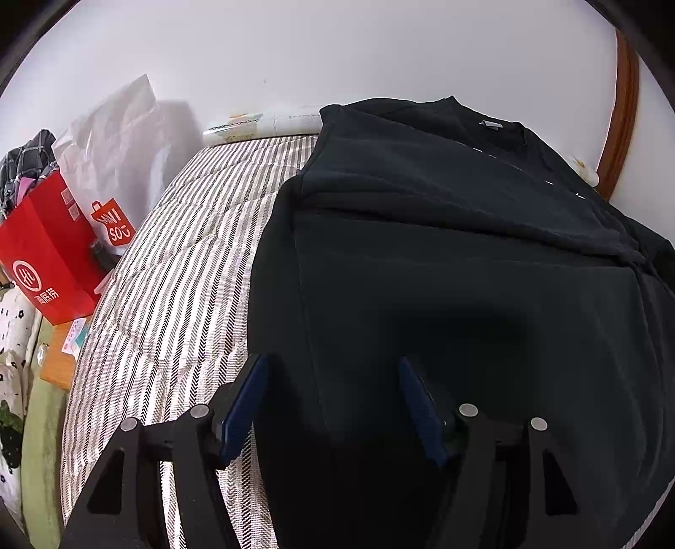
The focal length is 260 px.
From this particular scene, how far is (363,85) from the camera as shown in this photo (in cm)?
31.1

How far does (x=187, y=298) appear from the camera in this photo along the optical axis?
0.146 m

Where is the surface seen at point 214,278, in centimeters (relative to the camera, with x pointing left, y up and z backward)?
(7.5, 0.8, -15.6)

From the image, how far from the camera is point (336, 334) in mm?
127

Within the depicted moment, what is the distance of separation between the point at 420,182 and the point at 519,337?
0.139 metres

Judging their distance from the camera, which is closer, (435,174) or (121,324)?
(121,324)

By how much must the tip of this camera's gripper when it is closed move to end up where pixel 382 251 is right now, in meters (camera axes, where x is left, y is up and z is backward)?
(-0.033, 0.059, -0.028)

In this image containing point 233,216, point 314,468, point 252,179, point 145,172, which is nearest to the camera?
point 314,468

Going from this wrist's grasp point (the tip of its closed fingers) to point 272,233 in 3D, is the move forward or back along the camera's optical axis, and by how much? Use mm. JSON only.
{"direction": "forward", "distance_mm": 33}

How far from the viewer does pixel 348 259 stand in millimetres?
155

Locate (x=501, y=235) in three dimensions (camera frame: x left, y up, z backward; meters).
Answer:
(-0.136, 0.043, -0.170)

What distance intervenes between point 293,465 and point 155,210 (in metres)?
0.268

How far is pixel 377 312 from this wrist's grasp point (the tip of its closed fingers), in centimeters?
3.4

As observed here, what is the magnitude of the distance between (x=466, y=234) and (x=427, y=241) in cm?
3.6

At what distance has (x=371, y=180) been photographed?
0.179 metres

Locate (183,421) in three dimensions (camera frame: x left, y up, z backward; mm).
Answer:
(47, -42, -65)

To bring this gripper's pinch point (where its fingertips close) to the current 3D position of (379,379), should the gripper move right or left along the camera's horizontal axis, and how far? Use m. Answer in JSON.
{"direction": "right", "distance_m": 0.023}

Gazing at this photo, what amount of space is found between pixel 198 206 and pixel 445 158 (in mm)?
255

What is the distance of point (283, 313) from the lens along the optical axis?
0.132 meters

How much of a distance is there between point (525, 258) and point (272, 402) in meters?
0.198

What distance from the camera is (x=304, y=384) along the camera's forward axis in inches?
4.40

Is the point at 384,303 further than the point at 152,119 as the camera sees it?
No

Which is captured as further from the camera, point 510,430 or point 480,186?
point 480,186

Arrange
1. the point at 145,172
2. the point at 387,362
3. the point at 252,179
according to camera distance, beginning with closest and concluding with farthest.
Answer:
the point at 387,362, the point at 252,179, the point at 145,172

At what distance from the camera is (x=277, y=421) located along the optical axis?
0.101 metres

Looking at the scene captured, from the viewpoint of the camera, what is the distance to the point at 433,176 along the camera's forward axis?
0.665ft

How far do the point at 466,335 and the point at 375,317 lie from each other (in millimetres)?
52
